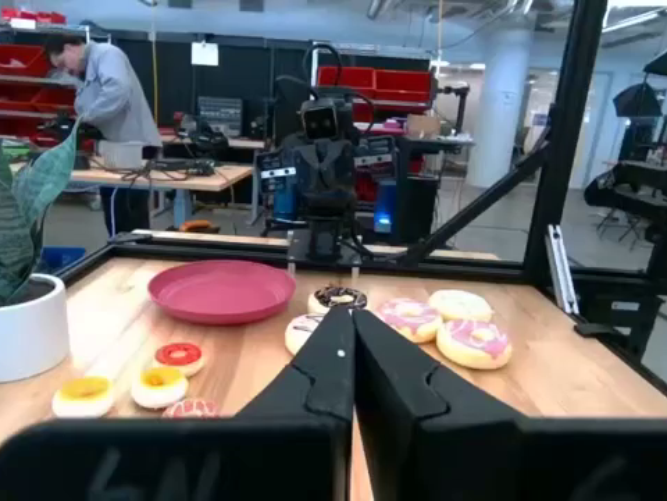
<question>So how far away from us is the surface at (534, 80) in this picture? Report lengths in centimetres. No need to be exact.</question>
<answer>around 455 cm</answer>
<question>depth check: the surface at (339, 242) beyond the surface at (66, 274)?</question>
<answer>yes</answer>
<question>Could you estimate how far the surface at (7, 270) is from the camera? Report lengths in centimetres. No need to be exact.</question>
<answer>around 39 cm</answer>
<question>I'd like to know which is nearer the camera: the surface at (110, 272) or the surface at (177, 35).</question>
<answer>the surface at (110, 272)</answer>
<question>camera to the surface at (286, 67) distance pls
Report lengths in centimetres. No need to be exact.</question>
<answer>around 397 cm</answer>
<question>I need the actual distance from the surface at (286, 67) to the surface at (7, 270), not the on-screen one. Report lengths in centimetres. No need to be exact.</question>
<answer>around 393 cm</answer>
